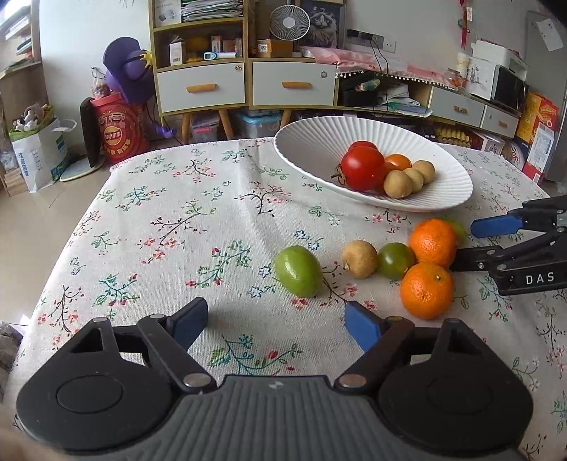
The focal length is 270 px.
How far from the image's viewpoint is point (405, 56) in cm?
108.8

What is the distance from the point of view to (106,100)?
0.848 meters

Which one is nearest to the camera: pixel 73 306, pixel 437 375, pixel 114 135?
pixel 437 375

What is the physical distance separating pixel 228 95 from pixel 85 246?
960 mm

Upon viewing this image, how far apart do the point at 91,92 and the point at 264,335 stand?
59.63 inches

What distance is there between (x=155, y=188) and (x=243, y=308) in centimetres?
18.1

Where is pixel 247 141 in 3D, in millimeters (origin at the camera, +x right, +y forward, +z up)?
(-38, 336, 136)

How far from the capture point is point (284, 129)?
0.267 m

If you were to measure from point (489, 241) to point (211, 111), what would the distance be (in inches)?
44.48

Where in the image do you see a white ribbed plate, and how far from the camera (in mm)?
(305,142), 270 mm

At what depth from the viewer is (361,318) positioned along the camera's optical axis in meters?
0.117

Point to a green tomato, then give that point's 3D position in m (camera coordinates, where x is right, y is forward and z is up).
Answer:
(395,260), at (0.079, 0.162, -0.011)

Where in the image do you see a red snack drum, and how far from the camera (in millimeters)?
[119,124], 939 millimeters

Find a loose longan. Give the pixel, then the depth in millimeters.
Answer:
[359, 258], 163 millimeters

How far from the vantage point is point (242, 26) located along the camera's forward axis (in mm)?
819

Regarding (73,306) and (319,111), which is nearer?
(73,306)

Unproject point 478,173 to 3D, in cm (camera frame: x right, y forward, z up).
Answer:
(32.8, 32.3, 11.3)

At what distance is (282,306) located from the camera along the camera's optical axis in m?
0.158

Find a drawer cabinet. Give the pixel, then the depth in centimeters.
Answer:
[245, 82], 92.1 centimeters

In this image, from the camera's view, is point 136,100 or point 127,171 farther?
point 136,100

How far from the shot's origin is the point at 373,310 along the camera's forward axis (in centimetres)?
15.5

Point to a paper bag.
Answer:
(39, 156)

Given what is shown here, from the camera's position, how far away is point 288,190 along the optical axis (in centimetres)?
25.0
